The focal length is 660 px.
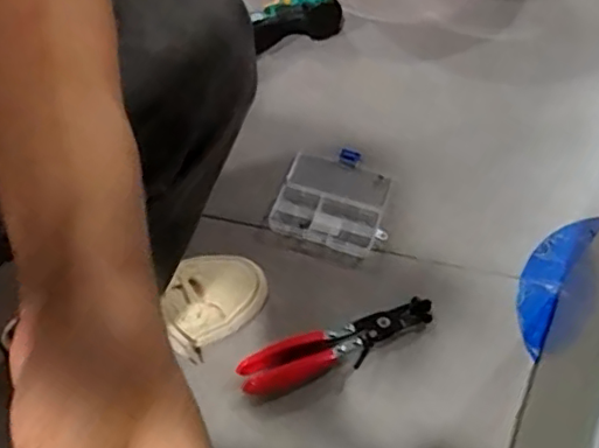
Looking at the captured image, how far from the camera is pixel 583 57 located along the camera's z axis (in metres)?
1.00

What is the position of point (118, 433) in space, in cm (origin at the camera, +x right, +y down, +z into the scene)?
(-5.3, 6.2, 19.8)

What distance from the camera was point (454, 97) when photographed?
0.92 meters

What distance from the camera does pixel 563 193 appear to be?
81.9 centimetres

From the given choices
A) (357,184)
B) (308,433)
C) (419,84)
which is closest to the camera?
(308,433)

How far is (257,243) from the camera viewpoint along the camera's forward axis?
784mm

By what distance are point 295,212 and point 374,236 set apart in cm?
9.9

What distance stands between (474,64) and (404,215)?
27.9cm

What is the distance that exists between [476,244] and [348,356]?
21.7 centimetres

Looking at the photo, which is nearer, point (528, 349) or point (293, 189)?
point (528, 349)

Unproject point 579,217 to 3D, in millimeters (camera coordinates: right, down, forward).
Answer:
(340, -8, 798)

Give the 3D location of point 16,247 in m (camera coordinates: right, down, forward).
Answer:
(-0.110, 0.009, 0.259)

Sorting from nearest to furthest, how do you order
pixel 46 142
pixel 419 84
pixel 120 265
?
1. pixel 120 265
2. pixel 46 142
3. pixel 419 84

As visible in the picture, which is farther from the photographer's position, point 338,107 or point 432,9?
point 432,9

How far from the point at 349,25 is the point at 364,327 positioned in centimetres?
50.0

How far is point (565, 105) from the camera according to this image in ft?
3.01

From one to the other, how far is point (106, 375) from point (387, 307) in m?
0.56

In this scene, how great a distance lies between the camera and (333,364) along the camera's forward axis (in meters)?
0.70

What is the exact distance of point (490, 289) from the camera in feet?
2.47

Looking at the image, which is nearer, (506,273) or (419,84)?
(506,273)

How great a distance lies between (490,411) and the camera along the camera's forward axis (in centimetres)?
66.3

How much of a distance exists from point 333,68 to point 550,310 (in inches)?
17.65

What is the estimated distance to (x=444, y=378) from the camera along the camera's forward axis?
2.253 ft
